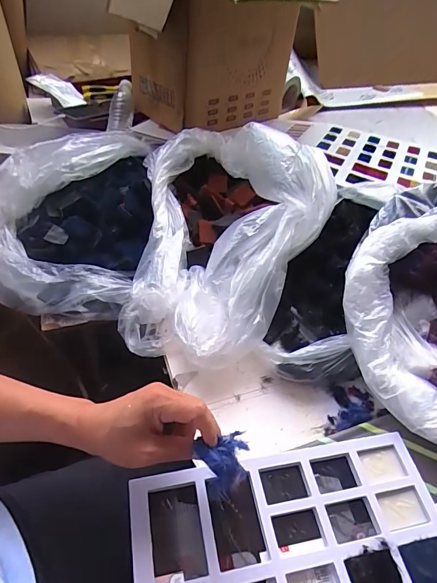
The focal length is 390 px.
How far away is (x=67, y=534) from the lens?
1.434ft

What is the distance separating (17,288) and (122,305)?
191mm

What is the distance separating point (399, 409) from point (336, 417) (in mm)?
95

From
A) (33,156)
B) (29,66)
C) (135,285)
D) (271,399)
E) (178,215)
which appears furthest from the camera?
(29,66)

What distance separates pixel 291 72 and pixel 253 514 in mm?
1474

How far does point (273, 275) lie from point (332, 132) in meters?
0.645

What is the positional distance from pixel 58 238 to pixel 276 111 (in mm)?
796

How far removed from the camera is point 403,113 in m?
1.403

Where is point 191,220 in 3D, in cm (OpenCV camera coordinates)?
(-5.2, -14.1, 76.3)

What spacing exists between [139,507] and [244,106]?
105.6cm

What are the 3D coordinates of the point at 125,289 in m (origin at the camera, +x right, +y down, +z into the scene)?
(-0.156, -0.003, 0.652)

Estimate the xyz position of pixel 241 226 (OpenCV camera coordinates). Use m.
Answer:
(0.038, -0.107, 0.631)

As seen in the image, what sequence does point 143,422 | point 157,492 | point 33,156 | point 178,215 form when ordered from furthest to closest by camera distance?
point 33,156 > point 178,215 > point 157,492 > point 143,422

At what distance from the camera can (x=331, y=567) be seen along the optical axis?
41.2cm

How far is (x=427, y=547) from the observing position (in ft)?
1.397

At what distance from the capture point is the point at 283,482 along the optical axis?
46.4 cm

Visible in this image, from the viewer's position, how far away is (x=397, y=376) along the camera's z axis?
527 mm

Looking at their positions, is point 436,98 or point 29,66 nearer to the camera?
point 29,66

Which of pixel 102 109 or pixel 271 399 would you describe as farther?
pixel 102 109

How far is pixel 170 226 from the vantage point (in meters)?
0.713

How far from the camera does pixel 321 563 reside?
405mm

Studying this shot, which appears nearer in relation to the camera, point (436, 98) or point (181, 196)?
point (181, 196)

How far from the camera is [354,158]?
959mm
